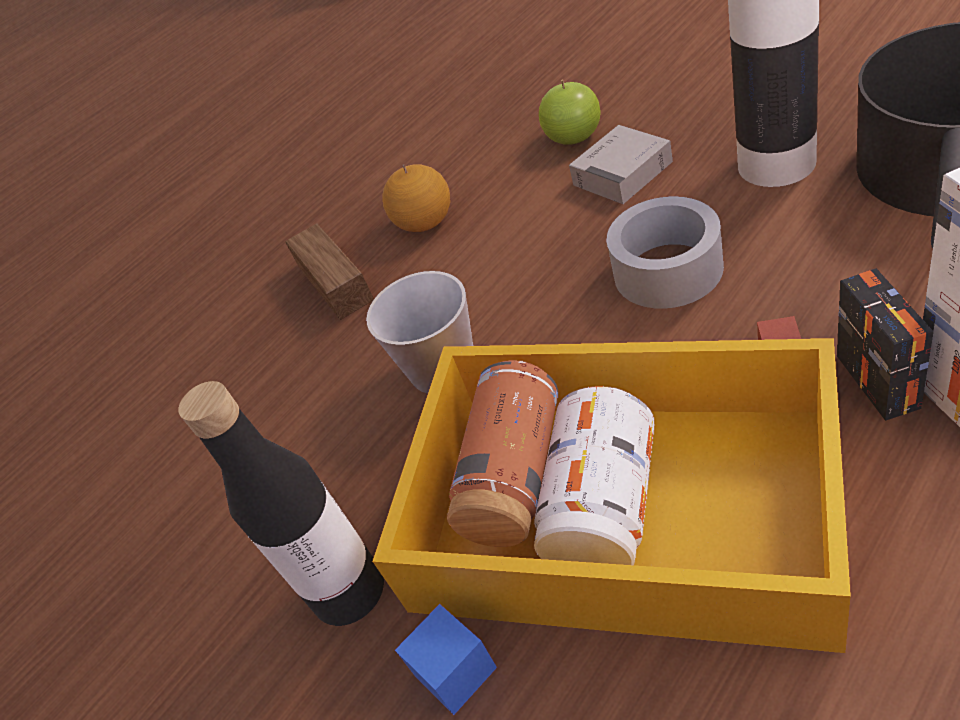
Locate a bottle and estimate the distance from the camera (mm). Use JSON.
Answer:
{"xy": [285, 510], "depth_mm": 542}

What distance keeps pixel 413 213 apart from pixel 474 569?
466mm

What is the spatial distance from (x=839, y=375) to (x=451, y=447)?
0.32 meters

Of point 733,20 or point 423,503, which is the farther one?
point 733,20

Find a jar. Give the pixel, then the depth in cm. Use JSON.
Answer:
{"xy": [595, 478], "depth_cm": 57.7}

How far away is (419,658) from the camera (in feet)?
1.83

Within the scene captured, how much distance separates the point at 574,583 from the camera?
21.29 inches

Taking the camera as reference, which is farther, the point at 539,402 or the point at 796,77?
the point at 796,77

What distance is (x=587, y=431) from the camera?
604 mm

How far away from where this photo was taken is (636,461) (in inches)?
23.53

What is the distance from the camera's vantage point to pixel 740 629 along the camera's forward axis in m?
0.54

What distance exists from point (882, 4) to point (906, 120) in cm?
40.0

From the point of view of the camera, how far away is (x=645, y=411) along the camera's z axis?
62.9 centimetres

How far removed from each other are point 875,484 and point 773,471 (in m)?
0.07

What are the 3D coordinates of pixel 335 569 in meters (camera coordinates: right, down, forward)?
(-0.101, 0.147, 0.595)

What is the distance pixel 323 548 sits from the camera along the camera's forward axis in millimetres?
578

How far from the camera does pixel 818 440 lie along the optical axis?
0.64 m

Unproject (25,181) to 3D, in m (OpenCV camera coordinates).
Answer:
(-0.709, -0.278, 1.327)

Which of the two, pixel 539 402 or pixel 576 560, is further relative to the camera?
pixel 539 402
